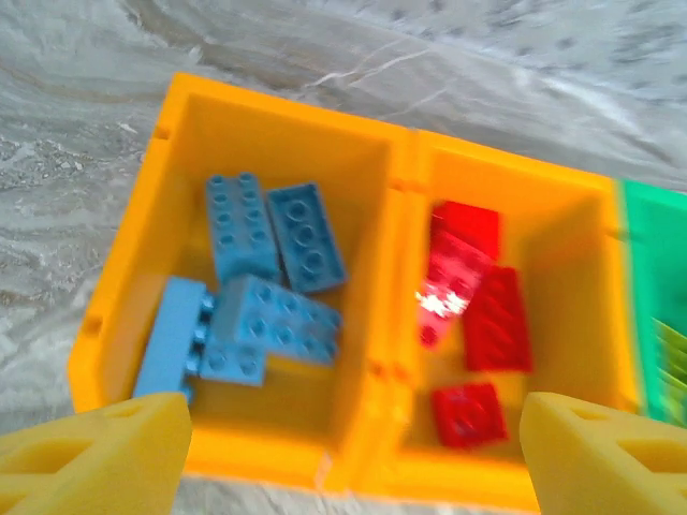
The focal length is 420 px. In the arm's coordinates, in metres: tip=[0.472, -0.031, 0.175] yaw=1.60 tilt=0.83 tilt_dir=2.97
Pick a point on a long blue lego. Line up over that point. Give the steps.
Long blue lego: at (313, 263)
Where the gripper would land: (299, 416)
Offset right in the image ~ 0.003 m
Offset up in the image ~ 0.083 m
Image right, in the arm's axes = (cos(yaw), sin(yaw)) = (cos(1.60), sin(1.60)) = (-0.029, 1.000)
Image up, in the arm's axes = (-sin(yaw), cos(yaw)) = (-1.000, -0.029)
Move = offset right * image right + offset up * image up = 0.003 * (-0.029, 1.000) + 0.083 * (-1.000, -0.029) = (-0.083, 0.001) m
Target = tip + move = (0.472, -0.031) + (-0.083, 0.001) = (0.389, -0.030) m
Distance to move = sqrt((-0.083)**2 + 0.001**2) = 0.083 m
Already lined up (within 0.02 m)? 0.083 >= 0.02, so no
